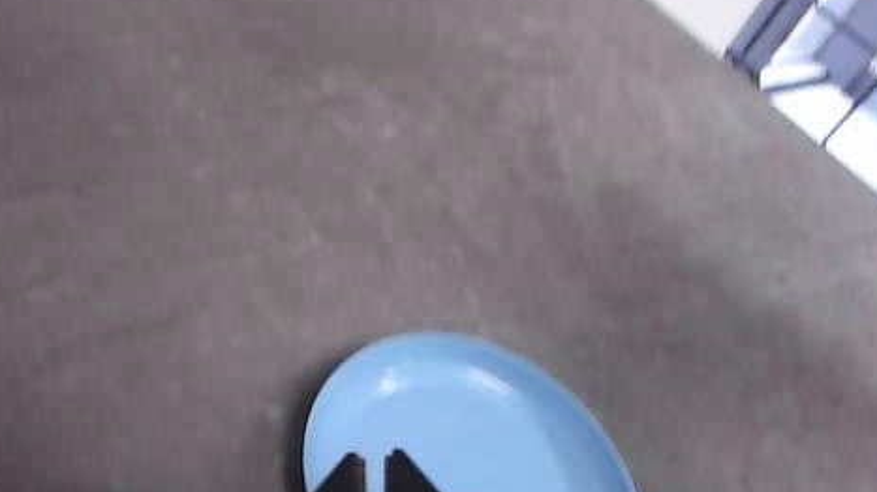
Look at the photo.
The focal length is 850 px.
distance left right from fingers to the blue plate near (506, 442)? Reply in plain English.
About 7.8 cm right.
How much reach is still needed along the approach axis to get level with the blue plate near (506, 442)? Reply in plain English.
Roughly 34.8 cm.
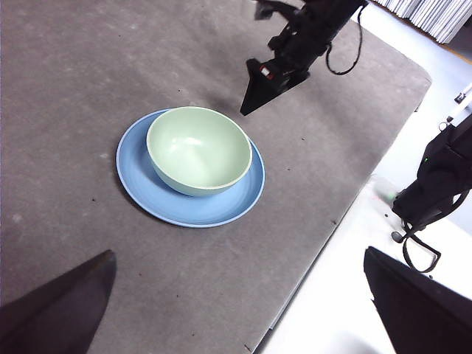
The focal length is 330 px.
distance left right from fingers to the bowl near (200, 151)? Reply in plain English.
About 6.0 cm left.
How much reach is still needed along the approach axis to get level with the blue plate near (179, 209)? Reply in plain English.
Roughly 28.1 cm.
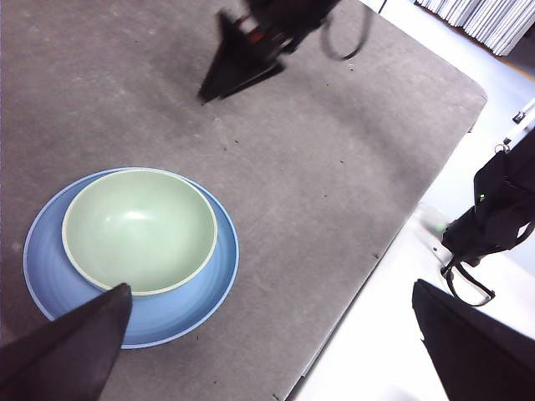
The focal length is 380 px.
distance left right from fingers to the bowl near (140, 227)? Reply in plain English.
About 14.9 cm left.
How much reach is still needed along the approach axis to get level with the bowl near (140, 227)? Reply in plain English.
Roughly 27.9 cm.
